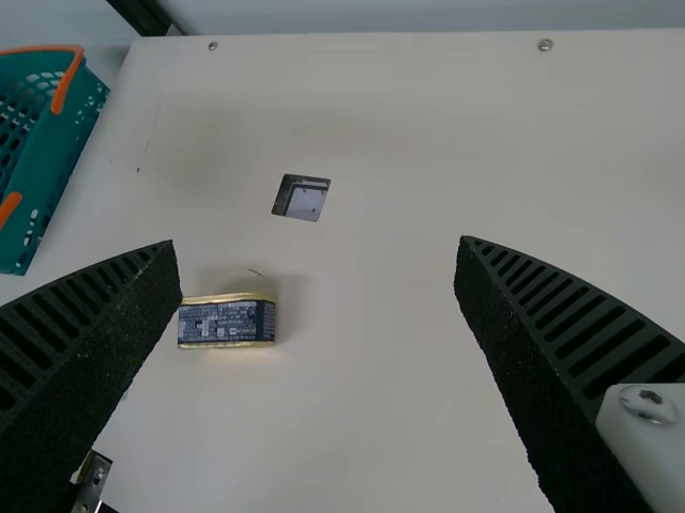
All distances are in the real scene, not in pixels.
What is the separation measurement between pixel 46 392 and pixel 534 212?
39.3 cm

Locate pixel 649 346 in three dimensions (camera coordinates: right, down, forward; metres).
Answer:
(0.052, 0.016, 0.071)

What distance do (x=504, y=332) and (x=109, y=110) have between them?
0.716 meters

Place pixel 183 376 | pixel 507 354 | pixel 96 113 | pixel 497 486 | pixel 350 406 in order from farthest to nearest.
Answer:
pixel 96 113, pixel 183 376, pixel 350 406, pixel 497 486, pixel 507 354

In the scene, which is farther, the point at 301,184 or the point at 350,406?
the point at 301,184

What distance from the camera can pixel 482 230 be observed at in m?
0.396

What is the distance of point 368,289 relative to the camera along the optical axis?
1.369 ft

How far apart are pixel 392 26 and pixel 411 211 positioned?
277mm

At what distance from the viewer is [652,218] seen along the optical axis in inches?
13.83

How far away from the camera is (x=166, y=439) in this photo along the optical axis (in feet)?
1.463

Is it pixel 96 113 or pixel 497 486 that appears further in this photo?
pixel 96 113

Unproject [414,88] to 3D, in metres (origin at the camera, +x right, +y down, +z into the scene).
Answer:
(0.080, -0.188, 0.468)

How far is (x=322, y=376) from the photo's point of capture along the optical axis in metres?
0.407

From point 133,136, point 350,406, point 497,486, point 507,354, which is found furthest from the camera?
point 133,136

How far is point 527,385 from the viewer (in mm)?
83

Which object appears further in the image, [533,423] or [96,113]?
[96,113]

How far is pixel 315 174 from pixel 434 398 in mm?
268

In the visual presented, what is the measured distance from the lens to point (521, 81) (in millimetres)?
427

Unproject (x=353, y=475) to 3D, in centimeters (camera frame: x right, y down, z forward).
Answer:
(0.9, 19.5, 37.2)

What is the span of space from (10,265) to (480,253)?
70.8cm

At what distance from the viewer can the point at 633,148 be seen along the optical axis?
0.373 metres

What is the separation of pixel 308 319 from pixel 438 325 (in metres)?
0.130

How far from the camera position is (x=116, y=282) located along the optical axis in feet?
0.312
